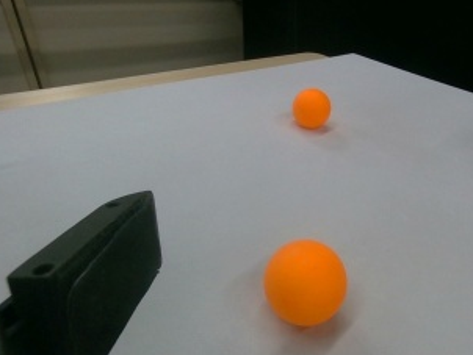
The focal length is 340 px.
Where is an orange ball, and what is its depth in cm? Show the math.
Location: (306, 274)
Endpoints: (305, 240), (305, 326)
Size in the image = 326 − 240 = 86 px
True size ≈ 3.8 cm
Depth = focal length × true size ÷ size in the image = 340 × 3.8 ÷ 86 = 15.0 cm
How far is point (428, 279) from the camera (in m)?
0.202
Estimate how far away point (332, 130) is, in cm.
35.8
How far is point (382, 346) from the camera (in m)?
0.164
